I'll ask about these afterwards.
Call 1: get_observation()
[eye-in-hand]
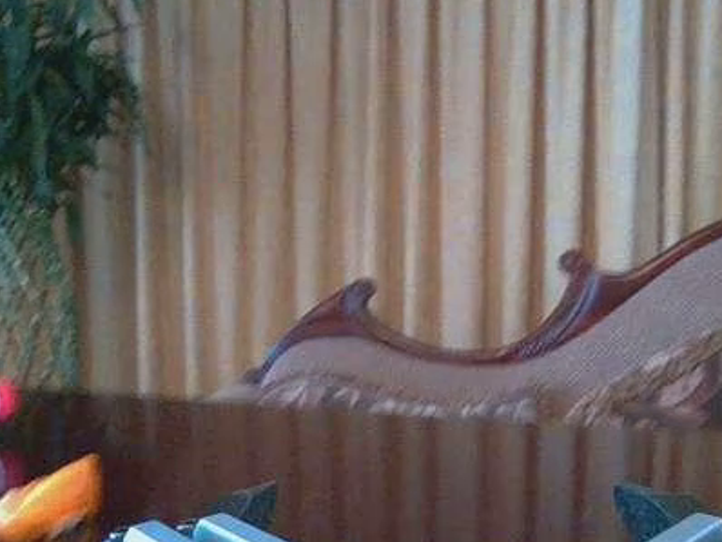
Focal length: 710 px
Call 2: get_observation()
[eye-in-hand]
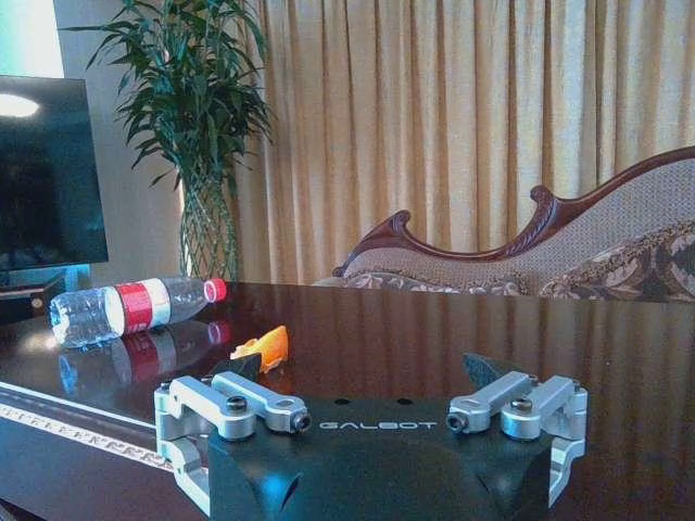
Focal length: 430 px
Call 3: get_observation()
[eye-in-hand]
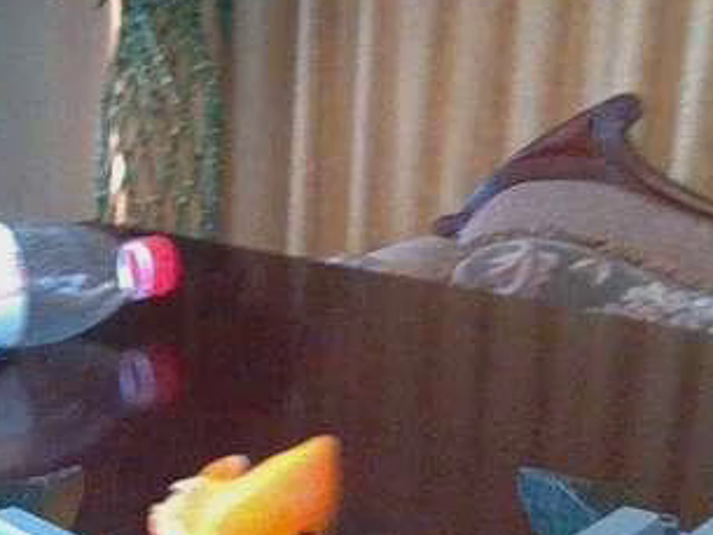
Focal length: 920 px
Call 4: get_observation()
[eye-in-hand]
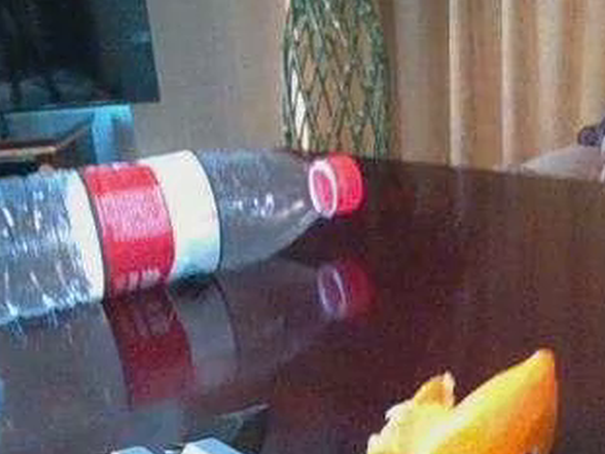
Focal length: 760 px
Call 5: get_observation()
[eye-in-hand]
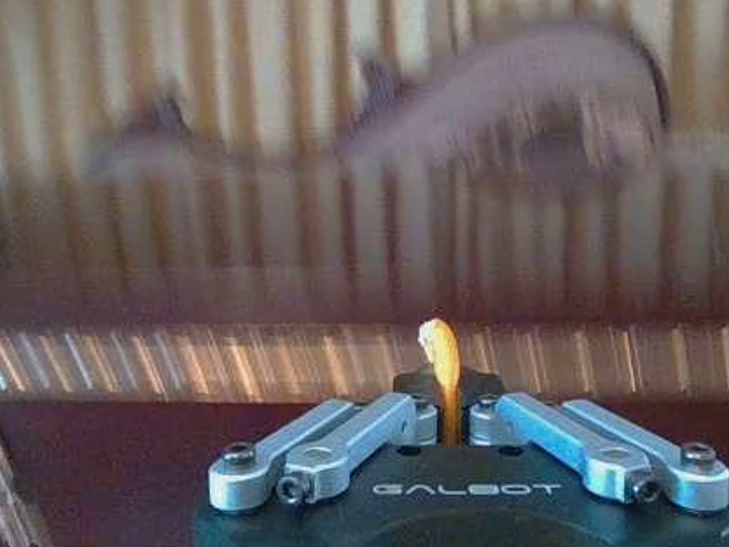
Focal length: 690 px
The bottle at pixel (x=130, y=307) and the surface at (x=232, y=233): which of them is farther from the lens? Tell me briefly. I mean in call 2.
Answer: The surface at (x=232, y=233) is further away.
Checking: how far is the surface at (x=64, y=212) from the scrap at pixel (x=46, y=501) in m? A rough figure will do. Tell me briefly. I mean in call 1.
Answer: About 2.1 meters, straight-line.
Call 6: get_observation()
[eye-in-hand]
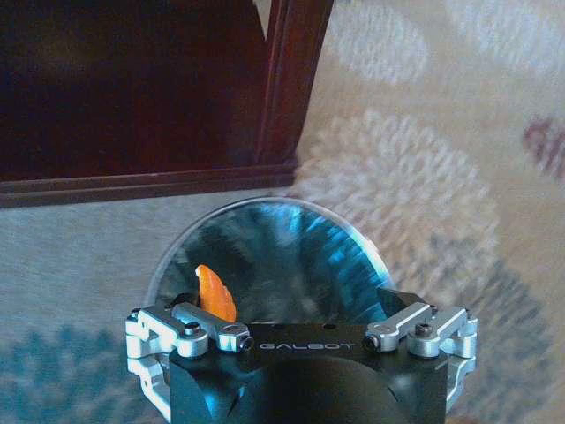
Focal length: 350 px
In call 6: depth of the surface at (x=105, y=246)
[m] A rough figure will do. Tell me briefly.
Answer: It's 0.5 meters away.
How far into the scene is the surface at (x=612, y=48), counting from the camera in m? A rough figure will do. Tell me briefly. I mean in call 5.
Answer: Roughly 1.7 meters from the viewpoint.
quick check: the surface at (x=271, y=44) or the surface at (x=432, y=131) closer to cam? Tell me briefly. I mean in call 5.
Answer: That's the surface at (x=432, y=131).
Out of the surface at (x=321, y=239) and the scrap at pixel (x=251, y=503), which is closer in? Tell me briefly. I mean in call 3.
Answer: Looks like the scrap at pixel (x=251, y=503).
